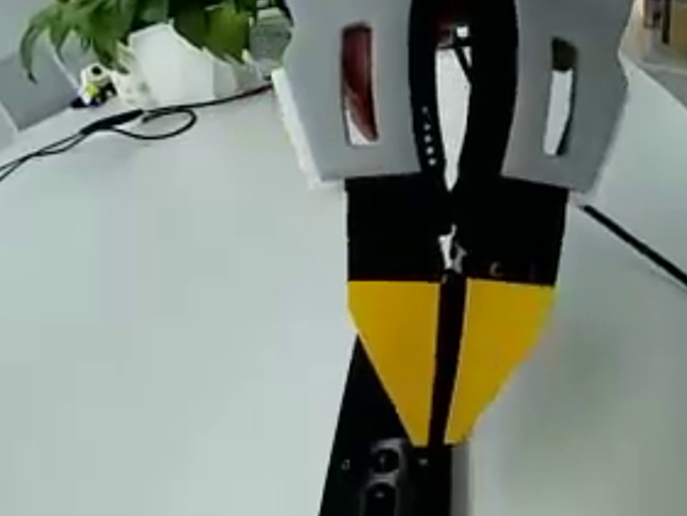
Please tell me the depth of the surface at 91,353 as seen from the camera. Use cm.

23.8 cm.

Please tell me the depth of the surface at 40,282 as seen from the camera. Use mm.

320 mm.

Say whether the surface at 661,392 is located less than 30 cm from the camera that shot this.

Yep.

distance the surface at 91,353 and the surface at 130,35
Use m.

0.496 m.

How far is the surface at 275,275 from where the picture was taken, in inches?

10.3 in.

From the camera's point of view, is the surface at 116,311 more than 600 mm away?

Nope.

